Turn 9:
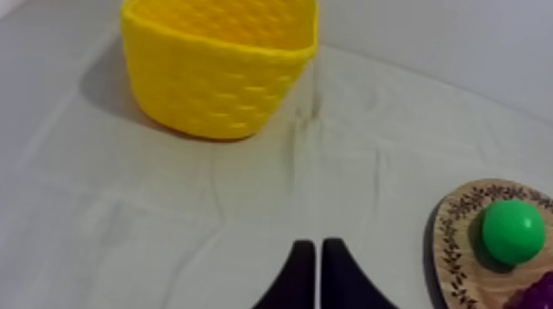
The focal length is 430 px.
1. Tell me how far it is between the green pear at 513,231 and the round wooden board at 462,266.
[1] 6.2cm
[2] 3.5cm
[1]
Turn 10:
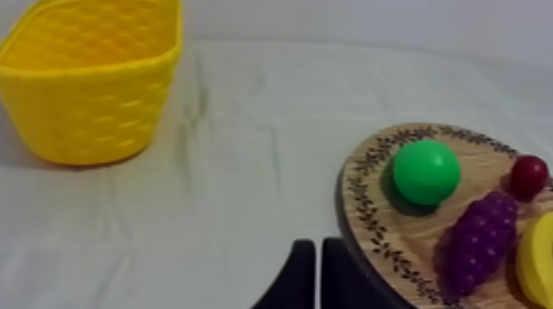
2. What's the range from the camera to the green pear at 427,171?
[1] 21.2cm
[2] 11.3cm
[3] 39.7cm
[3]
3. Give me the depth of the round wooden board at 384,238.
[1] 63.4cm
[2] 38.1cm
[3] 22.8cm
[2]
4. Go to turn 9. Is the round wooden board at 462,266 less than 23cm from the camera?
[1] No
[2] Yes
[1]
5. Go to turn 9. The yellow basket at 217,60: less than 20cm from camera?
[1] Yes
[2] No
[2]
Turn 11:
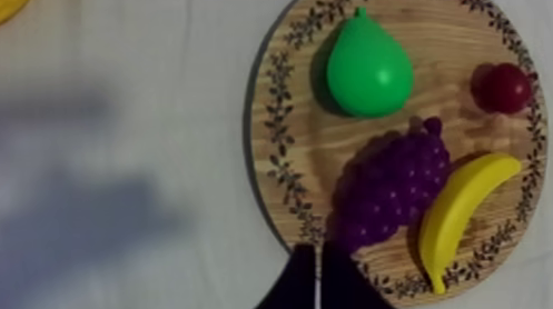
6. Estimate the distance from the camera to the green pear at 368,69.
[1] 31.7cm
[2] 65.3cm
[1]
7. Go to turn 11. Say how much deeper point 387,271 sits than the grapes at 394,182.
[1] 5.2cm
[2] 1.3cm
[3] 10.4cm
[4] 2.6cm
[1]
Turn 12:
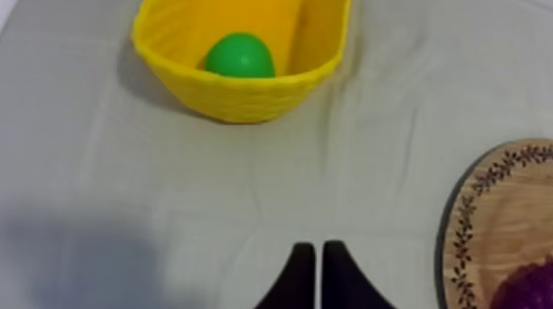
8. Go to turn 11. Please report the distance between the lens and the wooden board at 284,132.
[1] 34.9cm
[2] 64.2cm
[1]
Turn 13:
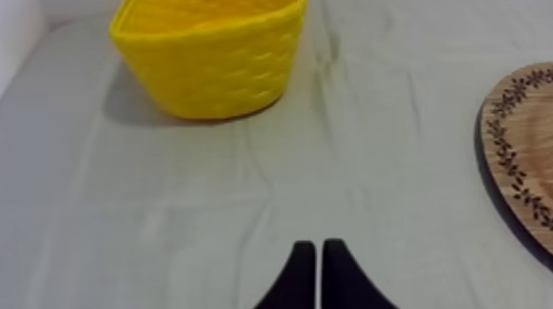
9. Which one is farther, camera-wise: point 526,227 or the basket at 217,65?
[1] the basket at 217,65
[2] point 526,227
[1]
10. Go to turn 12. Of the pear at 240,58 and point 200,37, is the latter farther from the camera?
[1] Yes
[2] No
[1]
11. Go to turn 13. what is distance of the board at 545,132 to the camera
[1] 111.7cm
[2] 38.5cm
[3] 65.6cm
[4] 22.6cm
[2]
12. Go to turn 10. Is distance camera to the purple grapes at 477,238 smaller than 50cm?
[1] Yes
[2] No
[1]
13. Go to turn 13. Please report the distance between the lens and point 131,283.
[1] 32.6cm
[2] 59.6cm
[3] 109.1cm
[1]
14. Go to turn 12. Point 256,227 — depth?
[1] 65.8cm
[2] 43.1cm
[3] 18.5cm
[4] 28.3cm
[2]
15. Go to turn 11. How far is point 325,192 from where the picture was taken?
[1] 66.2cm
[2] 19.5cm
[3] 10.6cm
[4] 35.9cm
[4]
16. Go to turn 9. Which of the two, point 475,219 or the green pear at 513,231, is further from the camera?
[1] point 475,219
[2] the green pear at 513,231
[1]
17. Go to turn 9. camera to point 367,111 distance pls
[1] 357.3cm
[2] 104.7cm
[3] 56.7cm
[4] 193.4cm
[3]
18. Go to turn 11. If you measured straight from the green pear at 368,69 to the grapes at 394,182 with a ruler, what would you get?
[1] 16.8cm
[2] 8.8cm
[2]
